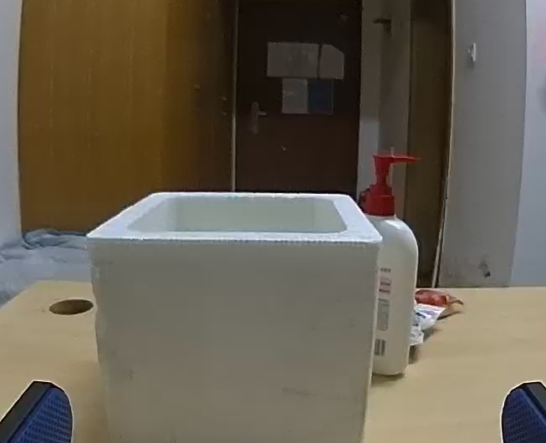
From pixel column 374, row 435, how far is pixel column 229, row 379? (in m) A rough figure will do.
0.13m
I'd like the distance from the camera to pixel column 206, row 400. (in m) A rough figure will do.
0.31m
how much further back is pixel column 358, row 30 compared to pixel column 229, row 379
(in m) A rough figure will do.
3.82m
